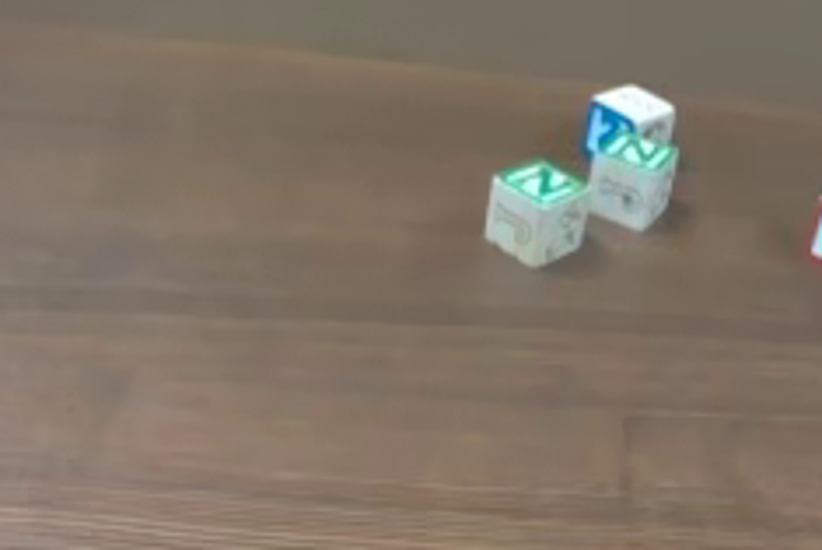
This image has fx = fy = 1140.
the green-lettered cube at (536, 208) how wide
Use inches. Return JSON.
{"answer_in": 1.6}
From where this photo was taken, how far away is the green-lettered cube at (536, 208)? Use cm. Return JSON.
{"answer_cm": 44.8}
